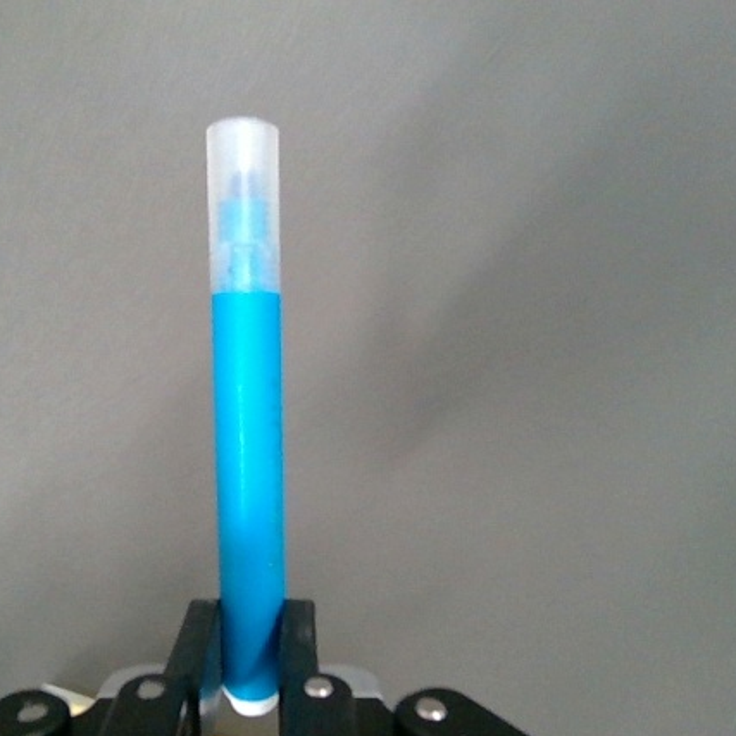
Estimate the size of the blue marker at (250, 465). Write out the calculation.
Physical size ≈ 12.8 cm
Endpoints: (241, 119), (257, 713)
Size in the image = √((257 - 241)² + (713 - 119)²) = 594 px
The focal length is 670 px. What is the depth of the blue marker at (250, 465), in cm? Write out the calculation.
Depth = focal length · physical size / size in the image = 670 · 12.8 / 594 = 14.4 cm
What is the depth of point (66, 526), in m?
0.291
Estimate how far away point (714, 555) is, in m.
0.346
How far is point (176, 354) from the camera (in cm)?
28.5
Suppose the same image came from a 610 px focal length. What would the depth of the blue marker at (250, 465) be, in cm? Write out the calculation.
Depth = focal length · physical size / size in the image = 610 · 12.8 / 594 = 13.1 cm
